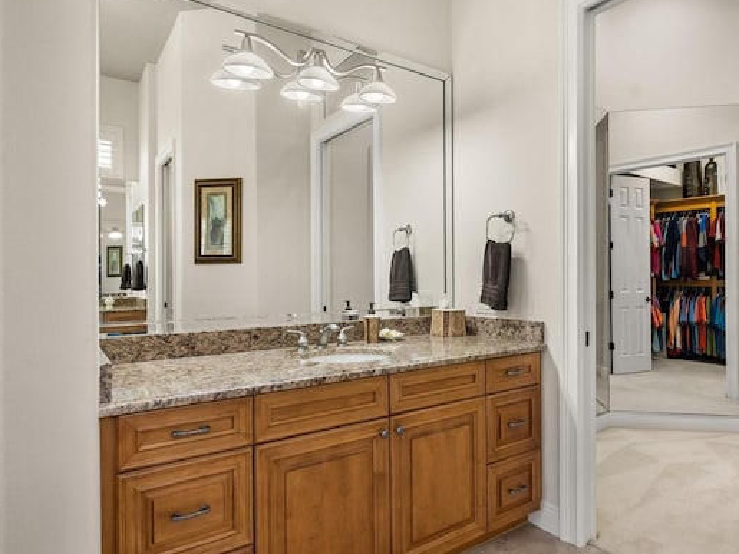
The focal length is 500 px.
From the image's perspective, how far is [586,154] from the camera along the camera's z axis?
222 centimetres

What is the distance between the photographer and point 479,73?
264 cm

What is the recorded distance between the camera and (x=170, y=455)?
1.32m

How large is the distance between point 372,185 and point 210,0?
3.64 feet

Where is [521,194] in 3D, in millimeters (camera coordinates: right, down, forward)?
(724, -392, 2417)

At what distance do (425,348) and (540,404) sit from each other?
0.61 meters

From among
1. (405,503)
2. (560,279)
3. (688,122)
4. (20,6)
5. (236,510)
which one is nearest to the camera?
(20,6)

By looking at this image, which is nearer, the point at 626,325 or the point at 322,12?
the point at 322,12

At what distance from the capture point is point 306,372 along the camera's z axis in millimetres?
1631

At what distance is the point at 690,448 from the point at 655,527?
1392mm

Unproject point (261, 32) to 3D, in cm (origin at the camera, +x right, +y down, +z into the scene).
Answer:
(-47, -106, 220)

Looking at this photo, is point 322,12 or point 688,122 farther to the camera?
point 688,122

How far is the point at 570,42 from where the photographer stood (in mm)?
2206

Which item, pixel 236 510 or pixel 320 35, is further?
pixel 320 35

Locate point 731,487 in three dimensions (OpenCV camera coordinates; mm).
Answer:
(1990, 1159, 2782)

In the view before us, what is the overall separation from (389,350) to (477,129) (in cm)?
128

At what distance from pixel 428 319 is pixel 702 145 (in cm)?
296

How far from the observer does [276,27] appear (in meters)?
2.23

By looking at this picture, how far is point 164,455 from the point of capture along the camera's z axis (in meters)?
1.31

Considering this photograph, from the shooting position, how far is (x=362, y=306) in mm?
2593

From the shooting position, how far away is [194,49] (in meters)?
2.06

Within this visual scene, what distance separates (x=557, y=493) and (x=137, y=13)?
2.65 m

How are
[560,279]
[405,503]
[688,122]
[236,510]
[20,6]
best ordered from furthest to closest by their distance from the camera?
1. [688,122]
2. [560,279]
3. [405,503]
4. [236,510]
5. [20,6]
